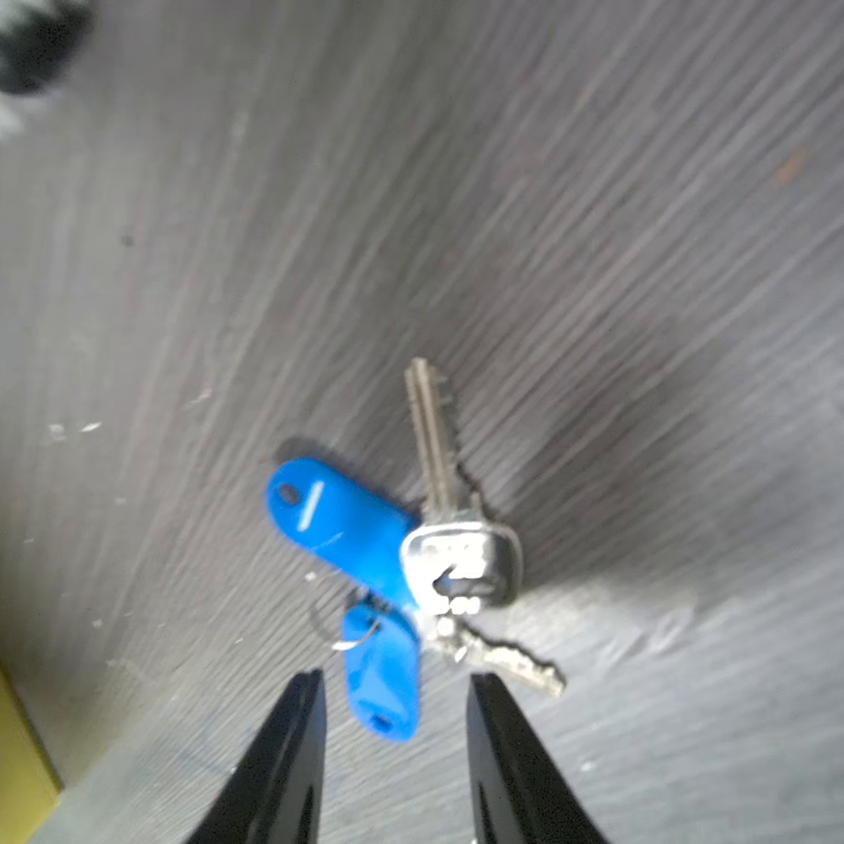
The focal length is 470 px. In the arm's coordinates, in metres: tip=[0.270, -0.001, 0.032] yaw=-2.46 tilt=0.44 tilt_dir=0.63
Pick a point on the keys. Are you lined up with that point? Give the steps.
Keys: at (412, 570)
Where the gripper would land: (445, 619)
Error right in the picture ≈ -0.008 m
Error up in the picture ≈ 0.013 m
Picture right, in the arm's axes = (cos(yaw), sin(yaw)) = (cos(-2.46), sin(-2.46)) = (-0.777, -0.630)
Picture up, in the arm's axes = (-sin(yaw), cos(yaw)) = (0.630, -0.777)
Move = error right * picture right + error up * picture up = -0.008 * (-0.777, -0.630) + 0.013 * (0.630, -0.777) = (0.014, -0.005) m
New position = tip + move = (0.270, -0.001) + (0.014, -0.005) = (0.284, -0.006) m
Distance to move = sqrt(0.014^2 + (-0.005)^2) = 0.015 m
Lined up (within 0.02 m)? 0.015 < 0.02, so yes
